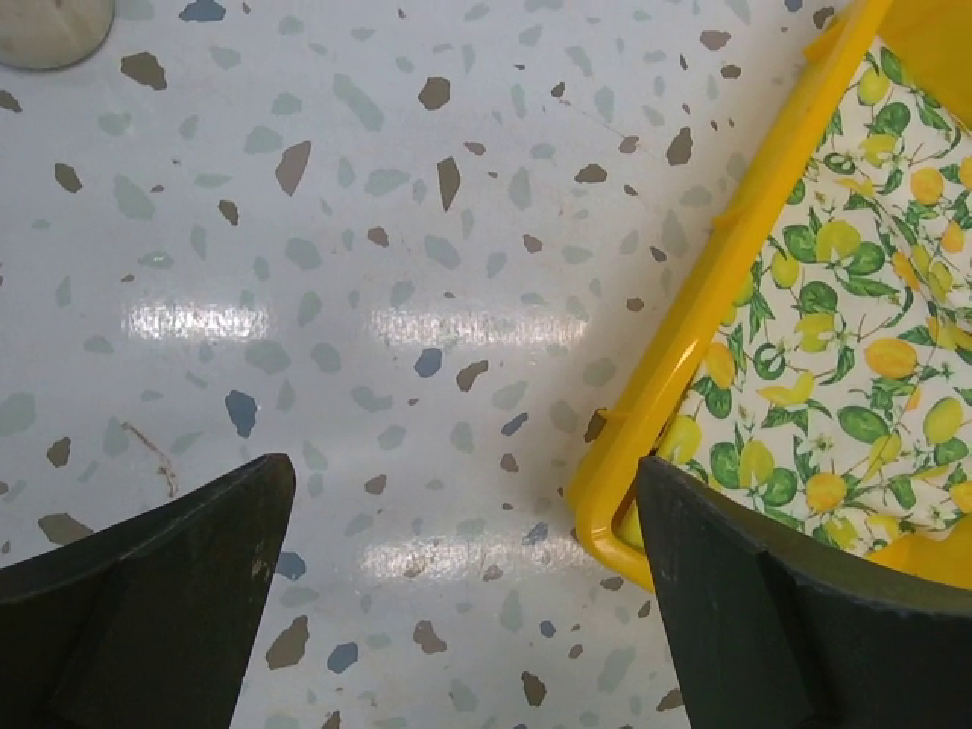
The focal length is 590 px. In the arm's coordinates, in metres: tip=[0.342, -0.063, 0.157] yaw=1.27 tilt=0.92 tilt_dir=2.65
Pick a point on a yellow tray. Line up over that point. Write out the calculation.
Yellow tray: pixel (927, 31)
Spot straight below the gripper: (402, 436)
Offset right in the picture ≈ 0.293 m
Offset up in the picture ≈ 0.232 m
Picture right, in the arm's axes = (cos(yaw), sin(yaw)) = (cos(1.27), sin(1.27)) = (0.296, 0.955)
Picture up, in the arm's axes = (-sin(yaw), cos(yaw)) = (-0.955, 0.296)
Move = offset right × picture right + offset up × picture up = 0.293 × (0.296, 0.955) + 0.232 × (-0.955, 0.296) = (-0.135, 0.348) m
New position = tip + move = (0.342, -0.063) + (-0.135, 0.348) = (0.207, 0.285) m
Distance to move = √((-0.135)² + 0.348²) = 0.373 m
Lined up to begin with (within 0.02 m)? 0.373 ≥ 0.02, so no
